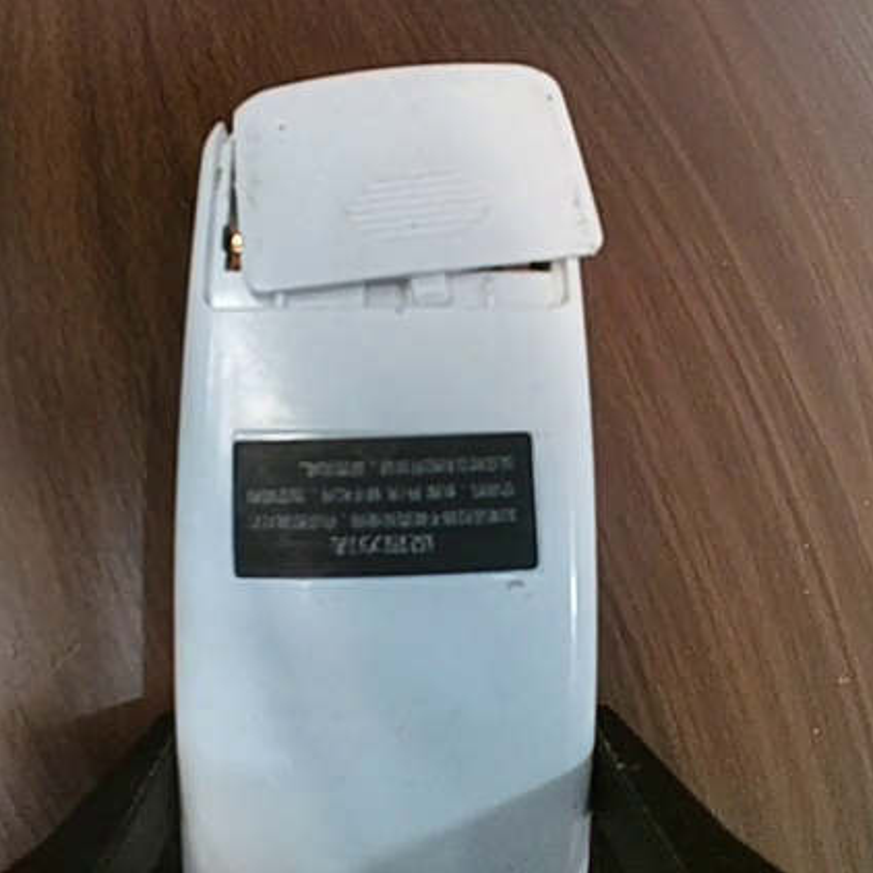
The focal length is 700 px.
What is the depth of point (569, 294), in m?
0.090
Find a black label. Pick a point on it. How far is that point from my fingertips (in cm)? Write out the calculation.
Where the fingertips would meet: pixel (383, 750), depth: about 9.2 cm
Black label: pixel (369, 503), depth: about 8.2 cm
Forward = object depth - fingertip depth = 8.2 - 9.2 = -1.0 cm
Right of the fingertips: about -0.2 cm
Down from the fingertips: about -3.9 cm
Total distance = sqrt(forward^2 + right^2 + down^2) = sqrt((-1.0)^2 + (-0.2)^2 + (-3.9)^2) = 4.0 cm
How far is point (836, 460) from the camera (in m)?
0.157
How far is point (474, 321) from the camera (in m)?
0.088
